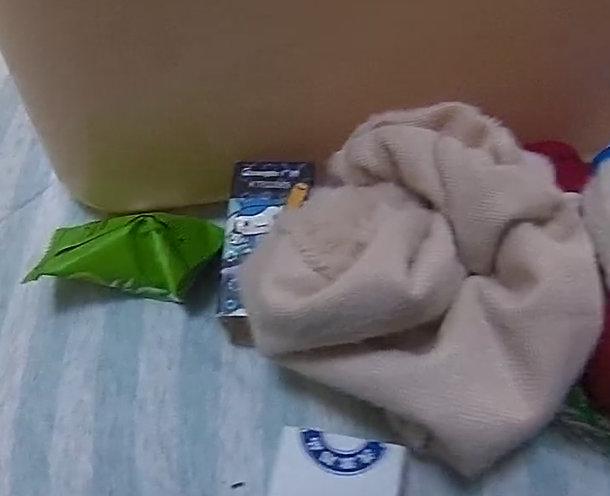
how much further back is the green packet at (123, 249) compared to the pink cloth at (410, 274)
54 mm.
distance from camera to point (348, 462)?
143 mm.
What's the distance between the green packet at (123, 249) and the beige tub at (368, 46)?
89 mm.
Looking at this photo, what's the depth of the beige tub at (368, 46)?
166 mm.
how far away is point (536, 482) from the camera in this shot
154 mm.
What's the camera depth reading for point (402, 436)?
146 mm.
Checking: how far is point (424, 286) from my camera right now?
123 mm.
